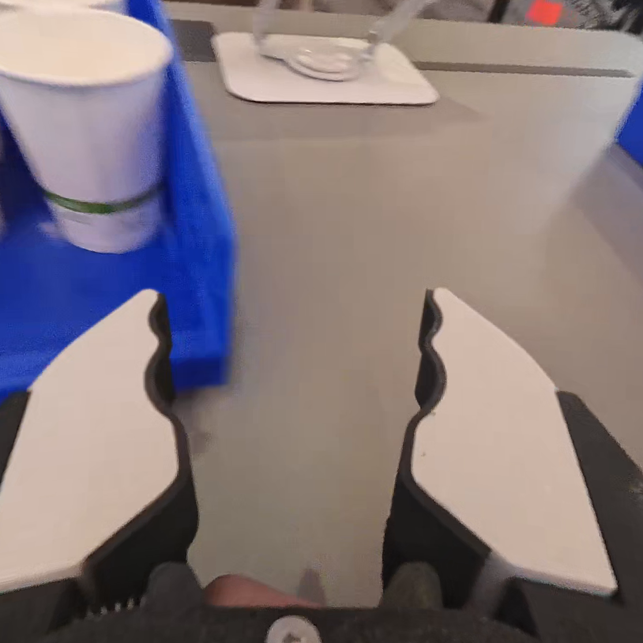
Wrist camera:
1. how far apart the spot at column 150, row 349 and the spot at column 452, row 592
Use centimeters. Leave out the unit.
7.2
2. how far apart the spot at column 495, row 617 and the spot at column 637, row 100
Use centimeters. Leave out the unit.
56.0
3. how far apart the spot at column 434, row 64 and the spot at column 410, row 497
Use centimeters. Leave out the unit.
62.9
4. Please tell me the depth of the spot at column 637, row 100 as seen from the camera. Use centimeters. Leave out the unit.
47.3
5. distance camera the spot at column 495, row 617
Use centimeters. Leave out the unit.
6.5
